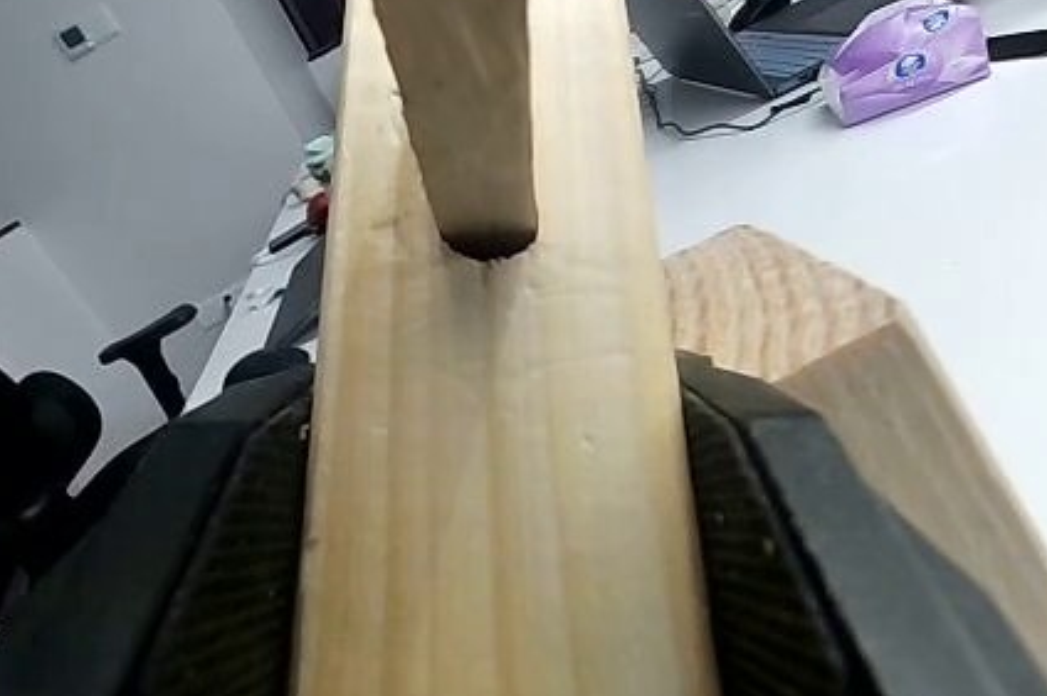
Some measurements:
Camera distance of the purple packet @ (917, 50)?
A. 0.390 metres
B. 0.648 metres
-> B. 0.648 metres
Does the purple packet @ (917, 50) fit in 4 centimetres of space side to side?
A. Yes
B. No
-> B. No
